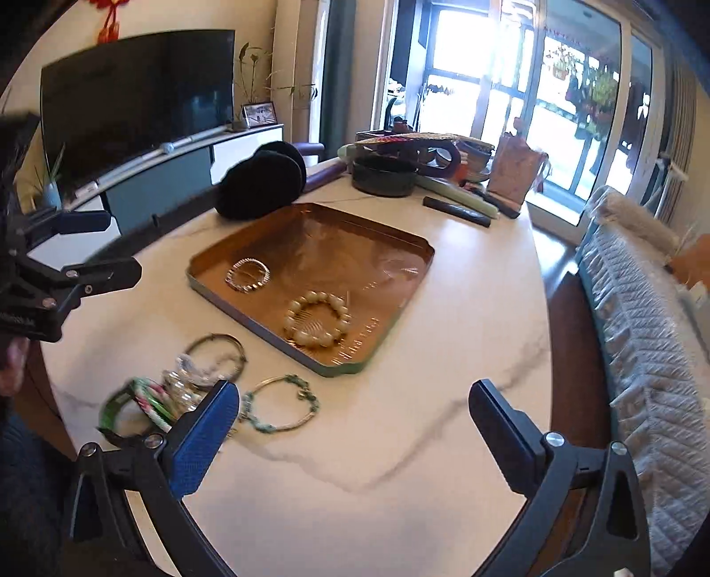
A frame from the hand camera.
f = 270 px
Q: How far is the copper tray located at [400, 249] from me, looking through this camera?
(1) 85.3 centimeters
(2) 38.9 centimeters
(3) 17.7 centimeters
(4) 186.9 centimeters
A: 2
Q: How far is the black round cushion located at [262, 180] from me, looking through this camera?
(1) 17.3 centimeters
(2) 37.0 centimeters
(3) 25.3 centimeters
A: 2
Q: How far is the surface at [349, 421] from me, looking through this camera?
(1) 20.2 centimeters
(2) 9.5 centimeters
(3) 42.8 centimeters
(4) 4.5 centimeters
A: 1
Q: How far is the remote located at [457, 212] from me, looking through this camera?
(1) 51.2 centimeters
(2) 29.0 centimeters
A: 1
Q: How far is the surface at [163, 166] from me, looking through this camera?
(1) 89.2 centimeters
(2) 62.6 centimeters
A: 1
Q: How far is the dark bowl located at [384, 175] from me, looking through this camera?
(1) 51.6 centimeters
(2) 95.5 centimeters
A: 1
